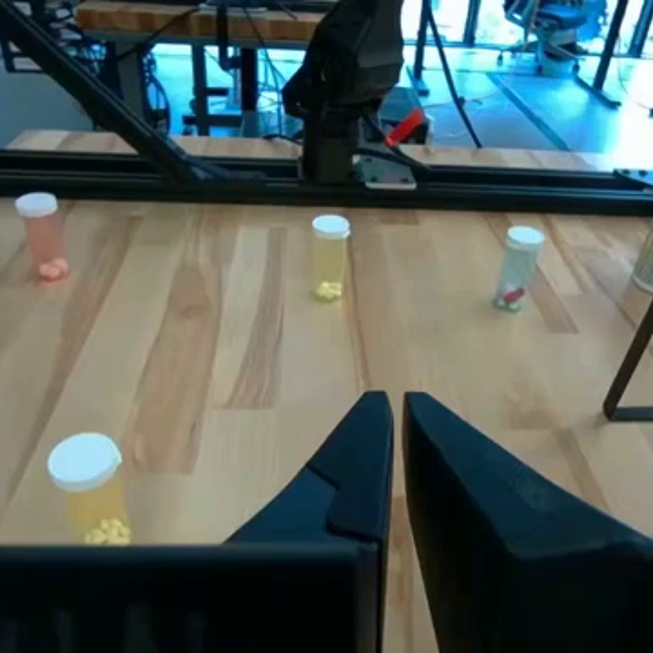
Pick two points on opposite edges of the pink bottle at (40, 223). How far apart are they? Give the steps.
Physical size ≈ 6.6 cm
Opposite edges: (33, 192), (55, 280)
Size in pixels = √((55 - 33)² + (280 - 192)²) = 91 px
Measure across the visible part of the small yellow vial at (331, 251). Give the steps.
Physical size ≈ 6.4 cm
Opposite edges: (331, 214), (331, 300)
Size in pixels = 300 - 214 = 86 px
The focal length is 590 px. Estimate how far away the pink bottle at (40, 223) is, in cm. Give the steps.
Depth = focal length · physical size / size in pixels = 590 · 6.6 / 91 = 42.8 cm
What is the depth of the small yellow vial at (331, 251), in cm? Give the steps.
Depth = focal length · physical size / size in pixels = 590 · 6.4 / 86 = 43.9 cm
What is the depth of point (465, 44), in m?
4.437
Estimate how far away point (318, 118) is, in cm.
54.0
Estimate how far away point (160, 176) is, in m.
0.570
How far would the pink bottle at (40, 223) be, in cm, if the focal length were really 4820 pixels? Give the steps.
Depth = focal length · physical size / size in pixels = 4820 · 6.6 / 91 = 349.6 cm
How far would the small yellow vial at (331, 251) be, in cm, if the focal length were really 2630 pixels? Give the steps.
Depth = focal length · physical size / size in pixels = 2630 · 6.4 / 86 = 195.7 cm
